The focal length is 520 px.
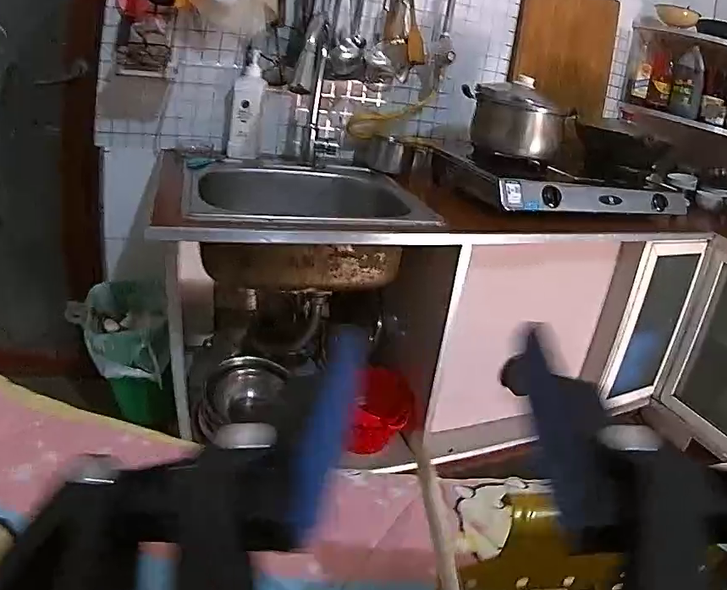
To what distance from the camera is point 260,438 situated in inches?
3.72

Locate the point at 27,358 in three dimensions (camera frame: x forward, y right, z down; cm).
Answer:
(144.3, -109.5, 25.0)

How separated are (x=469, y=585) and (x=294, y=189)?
3.372 feet

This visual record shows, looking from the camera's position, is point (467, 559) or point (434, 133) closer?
point (467, 559)

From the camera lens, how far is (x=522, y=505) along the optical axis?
0.631ft

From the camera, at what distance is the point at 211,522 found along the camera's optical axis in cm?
7.3

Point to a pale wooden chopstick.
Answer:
(449, 553)

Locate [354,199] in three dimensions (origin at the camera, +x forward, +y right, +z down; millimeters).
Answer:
(1149, -22, -212)

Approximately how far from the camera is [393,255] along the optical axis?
109.5 cm

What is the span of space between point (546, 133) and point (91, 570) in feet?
4.252

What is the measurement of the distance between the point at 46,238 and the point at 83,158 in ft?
0.897

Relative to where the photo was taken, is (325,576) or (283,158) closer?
(325,576)

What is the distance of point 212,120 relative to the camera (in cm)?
131.3

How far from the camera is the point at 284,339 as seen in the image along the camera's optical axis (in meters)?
1.383

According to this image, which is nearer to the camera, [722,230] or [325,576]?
[325,576]

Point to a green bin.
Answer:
[132, 350]

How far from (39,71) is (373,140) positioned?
975 millimetres

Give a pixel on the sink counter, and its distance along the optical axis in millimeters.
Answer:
(301, 198), 1095 millimeters

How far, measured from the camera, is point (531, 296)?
4.109 ft

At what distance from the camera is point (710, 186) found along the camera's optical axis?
1690 mm
